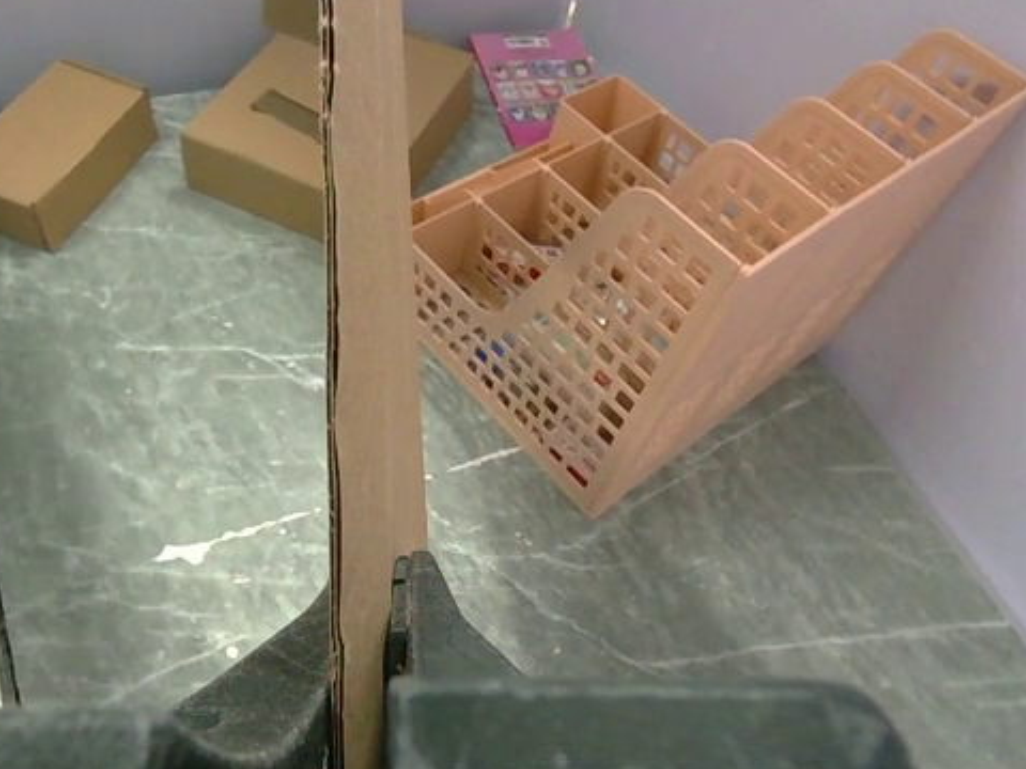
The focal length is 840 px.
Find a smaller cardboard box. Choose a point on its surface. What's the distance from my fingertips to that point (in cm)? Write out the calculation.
Where the fingertips would meet: at (411, 559), depth ≈ 14.9 cm
Smaller cardboard box: at (35, 171), depth ≈ 70.7 cm
Ahead = object depth - fingertip depth = 70.7 - 14.9 = 55.8 cm
Right of the fingertips ≈ -33.0 cm
Down from the fingertips ≈ -26.5 cm
Straight-line distance = sqrt(ahead^2 + right^2 + down^2) = sqrt(55.8^2 + (-33.0)^2 + (-26.5)^2) = 70.0 cm
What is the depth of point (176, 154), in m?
0.809
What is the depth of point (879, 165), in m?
0.509
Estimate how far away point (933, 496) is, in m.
0.716
